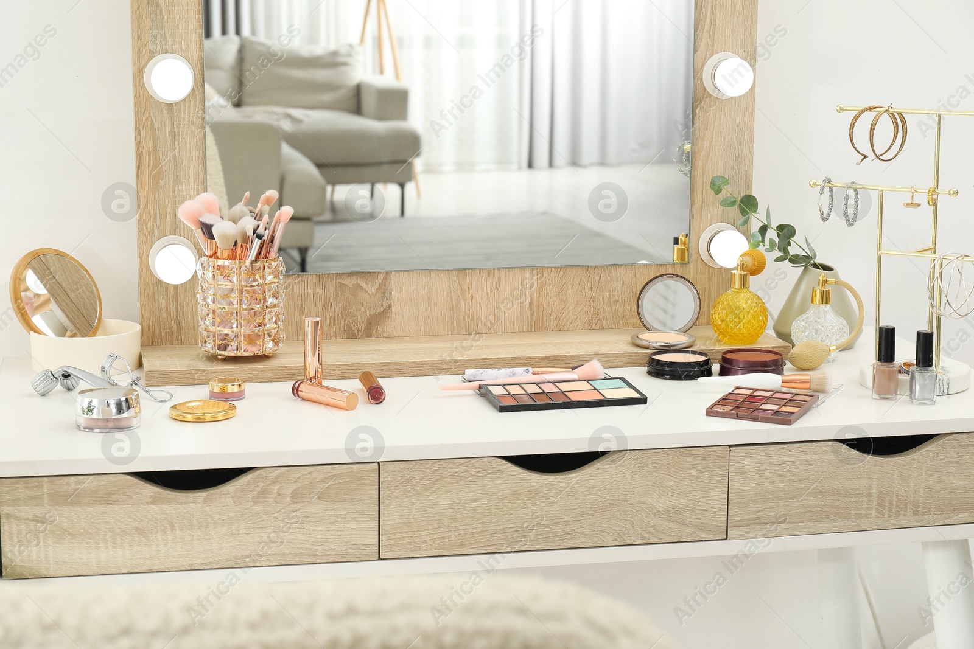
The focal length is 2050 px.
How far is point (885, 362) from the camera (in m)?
2.21
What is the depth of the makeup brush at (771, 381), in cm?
223.5
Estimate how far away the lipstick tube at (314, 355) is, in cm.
220.8
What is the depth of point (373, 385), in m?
2.17
